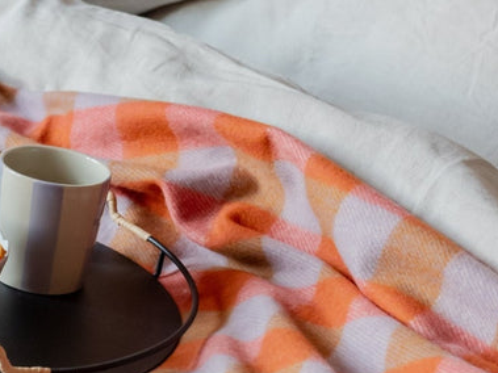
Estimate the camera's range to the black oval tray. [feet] 5.8
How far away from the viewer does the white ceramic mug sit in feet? 5.9
